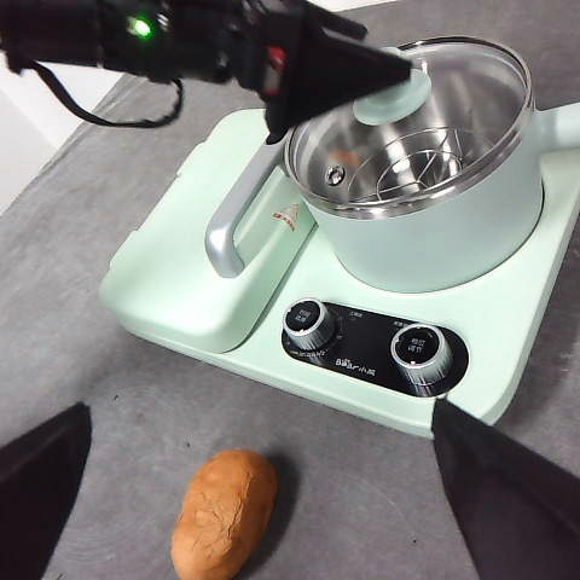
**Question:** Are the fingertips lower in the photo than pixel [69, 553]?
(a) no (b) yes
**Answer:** (a) no

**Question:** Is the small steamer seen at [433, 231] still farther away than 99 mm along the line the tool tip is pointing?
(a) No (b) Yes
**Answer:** (b) Yes

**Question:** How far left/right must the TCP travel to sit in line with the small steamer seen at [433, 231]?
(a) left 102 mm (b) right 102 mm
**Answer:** (b) right 102 mm

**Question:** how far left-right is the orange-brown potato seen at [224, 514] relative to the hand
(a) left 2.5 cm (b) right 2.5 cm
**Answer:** (a) left 2.5 cm

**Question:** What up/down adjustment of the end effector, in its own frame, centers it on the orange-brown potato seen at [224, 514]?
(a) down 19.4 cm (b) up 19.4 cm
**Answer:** (a) down 19.4 cm

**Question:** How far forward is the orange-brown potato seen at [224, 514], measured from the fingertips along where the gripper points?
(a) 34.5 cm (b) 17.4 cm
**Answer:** (b) 17.4 cm

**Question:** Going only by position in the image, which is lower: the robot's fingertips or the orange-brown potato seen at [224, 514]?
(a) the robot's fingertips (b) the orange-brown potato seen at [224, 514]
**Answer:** (b) the orange-brown potato seen at [224, 514]

